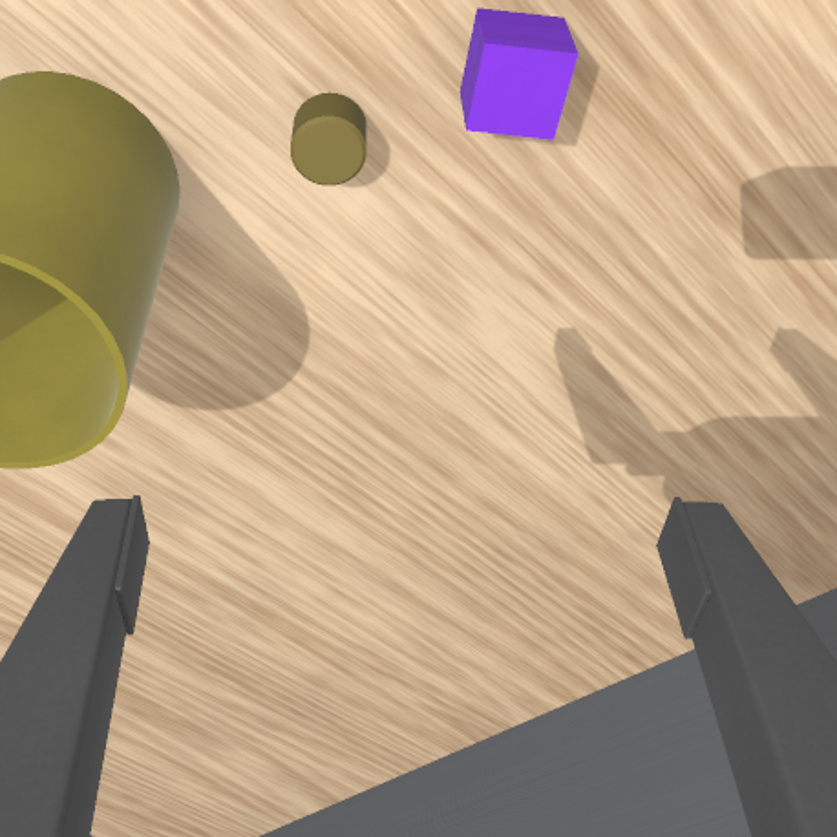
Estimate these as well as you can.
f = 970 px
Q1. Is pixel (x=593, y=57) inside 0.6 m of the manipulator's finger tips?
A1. Yes

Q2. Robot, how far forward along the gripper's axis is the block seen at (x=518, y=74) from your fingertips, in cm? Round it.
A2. Around 21 cm

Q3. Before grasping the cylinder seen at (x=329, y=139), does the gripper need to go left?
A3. Yes

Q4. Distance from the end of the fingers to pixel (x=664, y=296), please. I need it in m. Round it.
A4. Around 0.31 m

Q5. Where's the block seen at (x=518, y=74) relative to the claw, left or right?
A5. Right

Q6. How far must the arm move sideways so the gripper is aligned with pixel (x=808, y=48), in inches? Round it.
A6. Right: 6 in

